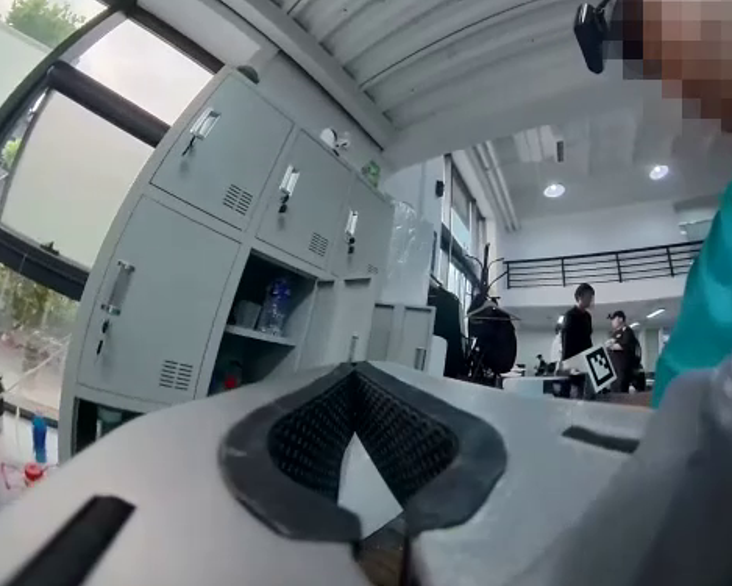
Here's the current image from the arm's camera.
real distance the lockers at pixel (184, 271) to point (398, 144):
182.4cm
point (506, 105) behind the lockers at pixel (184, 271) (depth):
64.7cm
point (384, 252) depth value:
103.1cm
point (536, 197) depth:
480.5cm
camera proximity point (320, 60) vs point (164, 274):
point (164, 274)
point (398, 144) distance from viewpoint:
167.2cm
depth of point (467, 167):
421.5cm
